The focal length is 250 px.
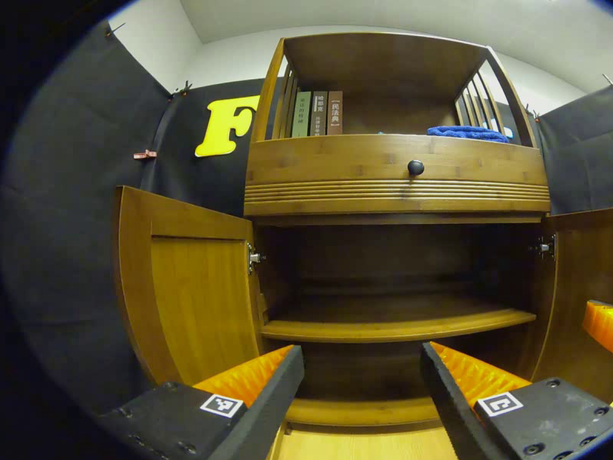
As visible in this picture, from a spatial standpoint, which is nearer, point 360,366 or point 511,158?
point 511,158

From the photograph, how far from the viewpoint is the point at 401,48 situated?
0.47 m

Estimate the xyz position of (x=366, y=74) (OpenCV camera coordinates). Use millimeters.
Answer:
(161, -577, 634)

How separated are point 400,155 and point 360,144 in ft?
0.23

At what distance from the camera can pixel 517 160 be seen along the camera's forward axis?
308 millimetres

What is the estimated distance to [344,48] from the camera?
1.671 feet

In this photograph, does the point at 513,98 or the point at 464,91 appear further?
the point at 464,91

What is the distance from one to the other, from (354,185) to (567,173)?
115.7 centimetres

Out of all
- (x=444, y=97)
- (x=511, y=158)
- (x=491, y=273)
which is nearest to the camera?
(x=511, y=158)

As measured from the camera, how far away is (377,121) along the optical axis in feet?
2.53

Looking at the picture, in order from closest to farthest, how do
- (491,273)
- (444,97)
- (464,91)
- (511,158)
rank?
(511,158) < (491,273) < (464,91) < (444,97)

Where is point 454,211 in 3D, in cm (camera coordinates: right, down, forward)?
(23.3, -3.4, 33.9)

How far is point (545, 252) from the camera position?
28.5cm

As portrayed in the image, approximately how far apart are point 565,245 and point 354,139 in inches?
16.84

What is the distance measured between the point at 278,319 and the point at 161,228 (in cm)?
39.6

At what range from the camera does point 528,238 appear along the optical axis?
1.130 ft

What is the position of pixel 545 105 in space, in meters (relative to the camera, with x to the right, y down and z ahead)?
(1.423, -0.938, 0.777)

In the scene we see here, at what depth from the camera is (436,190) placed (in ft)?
1.14

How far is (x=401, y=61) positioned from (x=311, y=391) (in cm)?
114.3

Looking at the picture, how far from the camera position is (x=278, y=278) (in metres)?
0.58

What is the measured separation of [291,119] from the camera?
2.118ft

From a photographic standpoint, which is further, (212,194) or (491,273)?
(212,194)

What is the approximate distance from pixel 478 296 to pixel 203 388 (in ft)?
2.19
